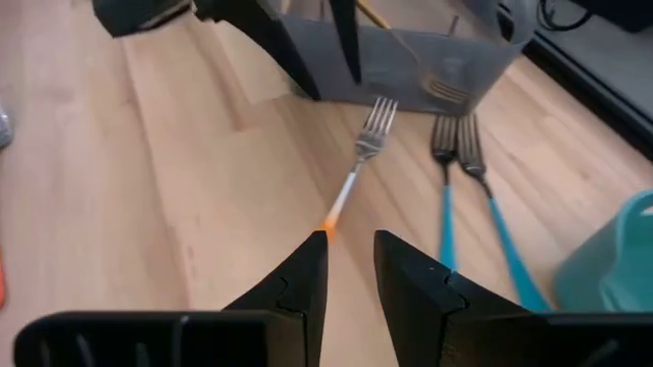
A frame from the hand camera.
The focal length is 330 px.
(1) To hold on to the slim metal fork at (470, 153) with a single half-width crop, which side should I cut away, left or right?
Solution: left
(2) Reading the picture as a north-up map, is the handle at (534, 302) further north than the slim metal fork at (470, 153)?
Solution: no
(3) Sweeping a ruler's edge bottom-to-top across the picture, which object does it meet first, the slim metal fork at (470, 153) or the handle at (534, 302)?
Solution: the handle
